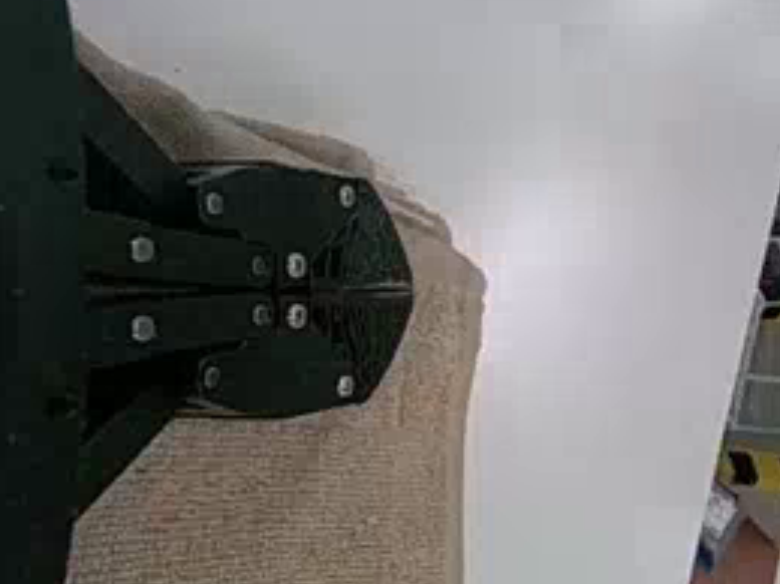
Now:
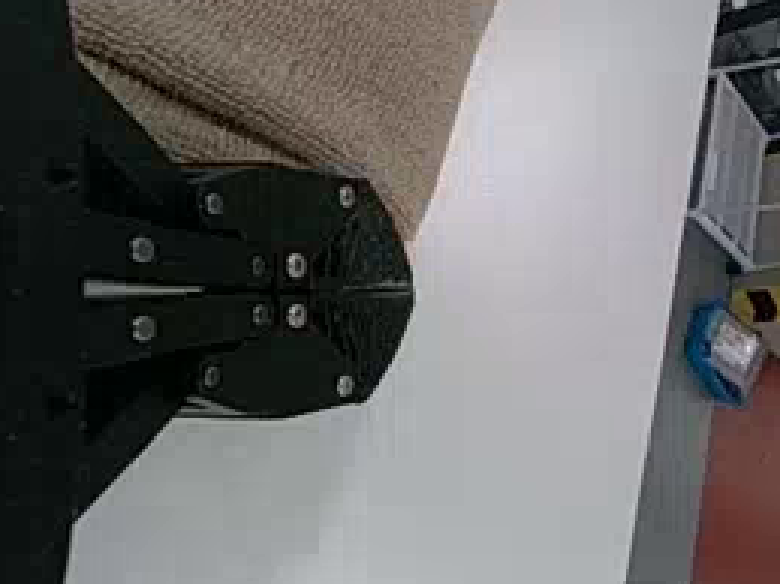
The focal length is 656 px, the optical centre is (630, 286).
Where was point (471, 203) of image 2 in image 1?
[552, 509]
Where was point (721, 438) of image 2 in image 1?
out of view
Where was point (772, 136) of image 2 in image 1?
[770, 303]
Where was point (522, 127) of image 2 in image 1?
[598, 433]
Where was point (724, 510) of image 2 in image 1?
out of view
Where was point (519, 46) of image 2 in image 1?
[604, 363]
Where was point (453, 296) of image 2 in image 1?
out of view
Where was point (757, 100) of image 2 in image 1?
hidden
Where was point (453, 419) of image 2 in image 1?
out of view
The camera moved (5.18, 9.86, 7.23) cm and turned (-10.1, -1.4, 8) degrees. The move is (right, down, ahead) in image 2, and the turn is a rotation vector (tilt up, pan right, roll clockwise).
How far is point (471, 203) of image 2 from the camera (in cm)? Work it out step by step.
Same point in image 1: (552, 509)
Lens distortion: small
Without the rotation = (552, 509) rotated by (10.1, 1.4, -8) degrees = (594, 393)
Disparity in y = 393 - 203 = 190 px
Pixels from centre = 393 - 286 = 107 px
Depth = (focal length * move down - pixels from centre * move ahead) / disparity = (656 * 9.86 - 107 * 7.23) / 190 = (6468.16 - 773.61) / 190 = 5694.55 / 190 = 30.0 cm
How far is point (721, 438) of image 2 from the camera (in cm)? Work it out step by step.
Same point in image 1: out of view, so can't triangulate
Depth by eye ≈ 226.5 cm
